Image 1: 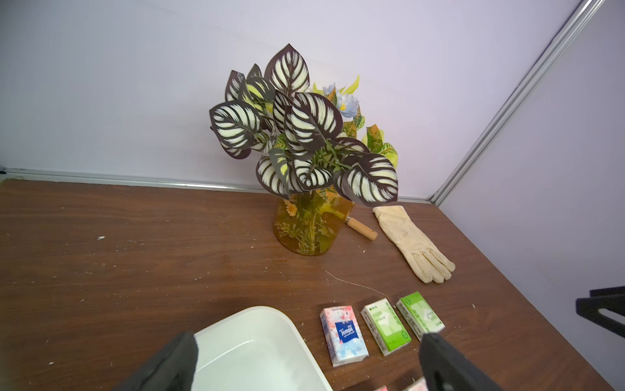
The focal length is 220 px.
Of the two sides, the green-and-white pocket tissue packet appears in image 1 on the right.
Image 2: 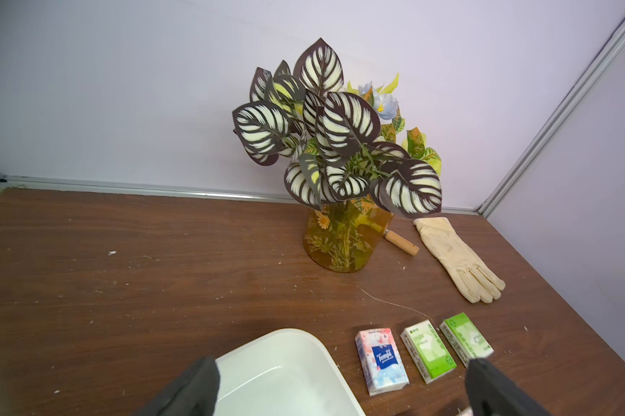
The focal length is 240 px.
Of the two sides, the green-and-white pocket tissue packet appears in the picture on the right.
